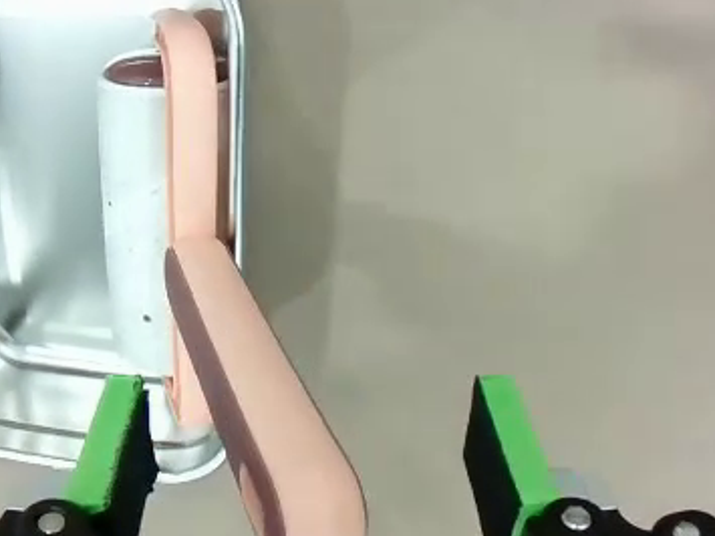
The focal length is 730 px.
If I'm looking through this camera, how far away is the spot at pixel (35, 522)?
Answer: about 9.4 centimeters
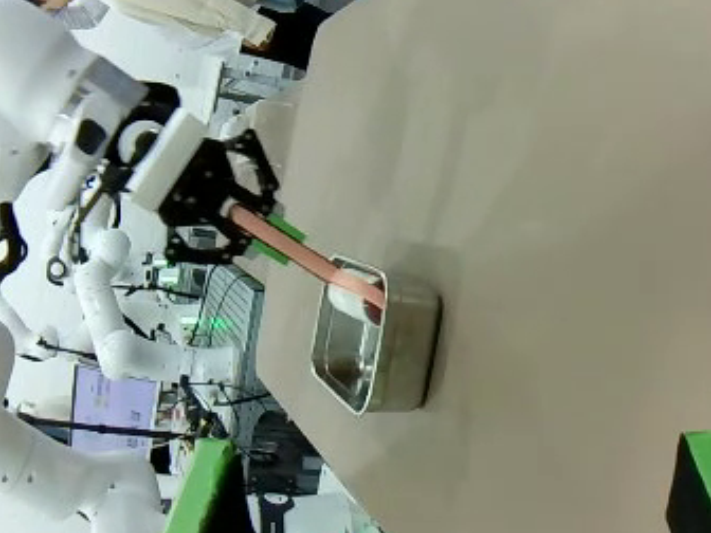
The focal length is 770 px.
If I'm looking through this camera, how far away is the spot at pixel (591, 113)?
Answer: about 48.6 centimeters
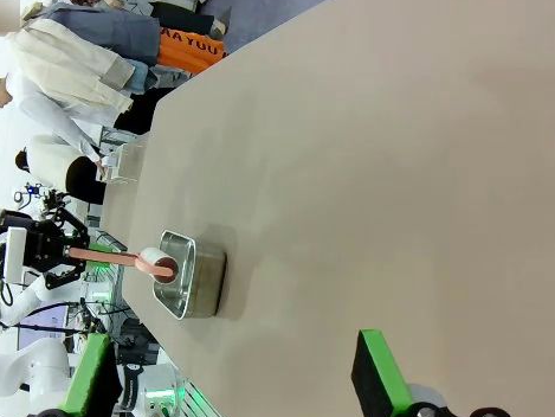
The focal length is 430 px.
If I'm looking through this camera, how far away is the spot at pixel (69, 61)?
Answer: about 163.3 centimeters
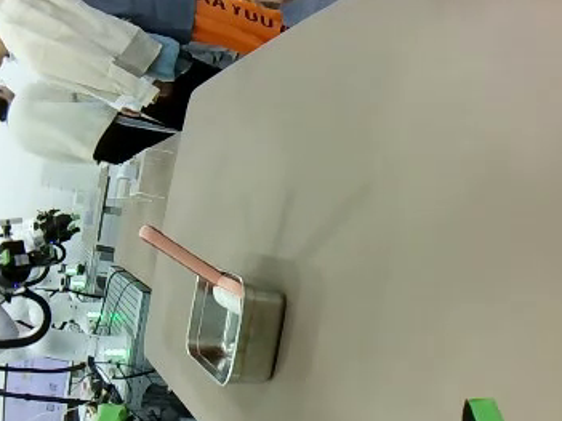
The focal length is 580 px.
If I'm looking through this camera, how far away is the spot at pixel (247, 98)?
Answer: about 91.2 centimeters
